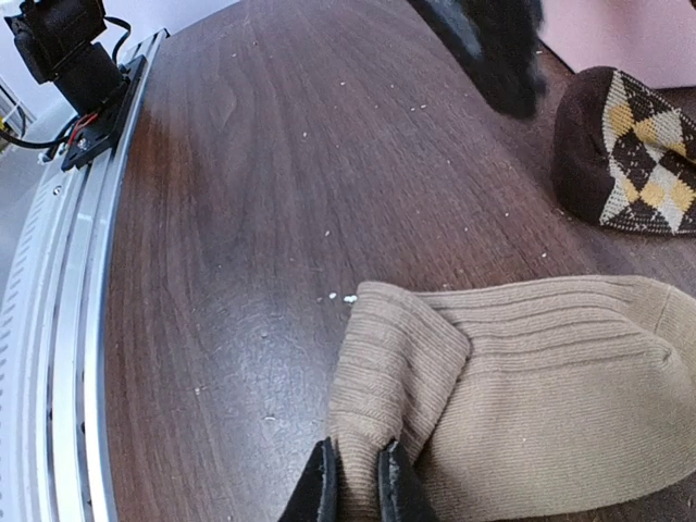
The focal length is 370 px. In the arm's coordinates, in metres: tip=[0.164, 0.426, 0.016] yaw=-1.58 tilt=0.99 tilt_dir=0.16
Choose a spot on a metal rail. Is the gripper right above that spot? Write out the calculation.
Metal rail: at (65, 327)
Spot straight below the gripper: (359, 456)
Error right in the image ≈ -0.174 m
Error up in the image ≈ 0.051 m
Image right, in the arm's axes = (cos(yaw), sin(yaw)) = (cos(-1.58), sin(-1.58)) = (-0.009, -1.000)
Image up, in the arm's axes = (-sin(yaw), cos(yaw)) = (1.000, -0.009)
Move = error right * image right + error up * image up = -0.174 * (-0.009, -1.000) + 0.051 * (1.000, -0.009) = (0.053, 0.174) m
New position = tip + move = (0.164, 0.426) + (0.053, 0.174) = (0.217, 0.600) m
Length of the move = sqrt(0.053^2 + 0.174^2) = 0.182 m
Lined up (within 0.02 m)? 0.182 >= 0.02, so no
